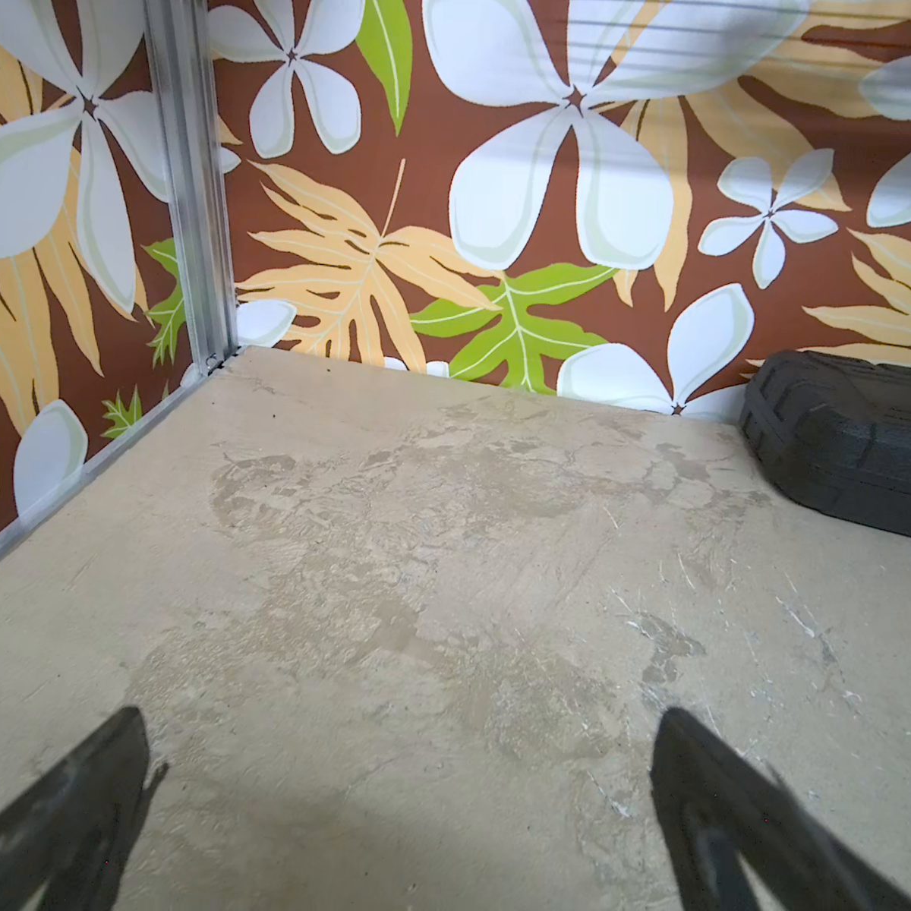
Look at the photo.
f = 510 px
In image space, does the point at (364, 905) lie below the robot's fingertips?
Yes
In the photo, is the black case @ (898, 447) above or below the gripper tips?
Above
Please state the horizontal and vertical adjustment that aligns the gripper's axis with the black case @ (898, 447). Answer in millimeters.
Right by 307 millimeters, then down by 52 millimeters
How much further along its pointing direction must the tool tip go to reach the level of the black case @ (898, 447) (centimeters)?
22 centimeters
